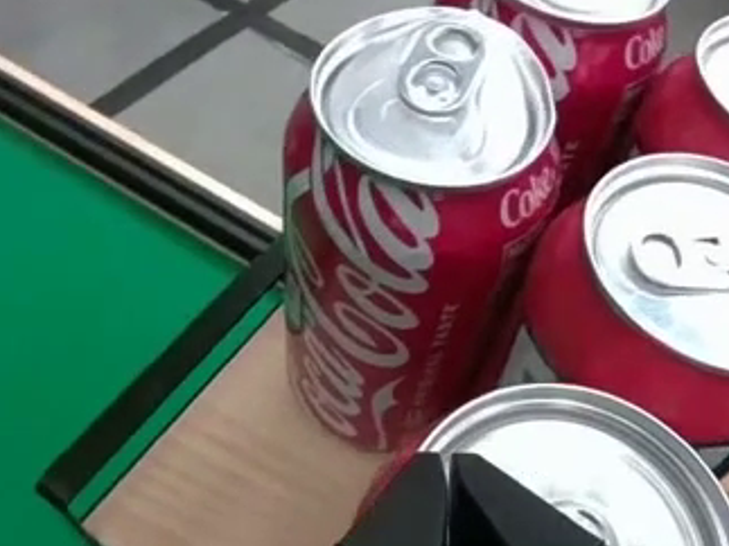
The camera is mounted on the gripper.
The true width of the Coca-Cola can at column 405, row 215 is 5.4 centimetres.
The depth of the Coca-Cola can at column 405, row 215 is 14.7 centimetres.
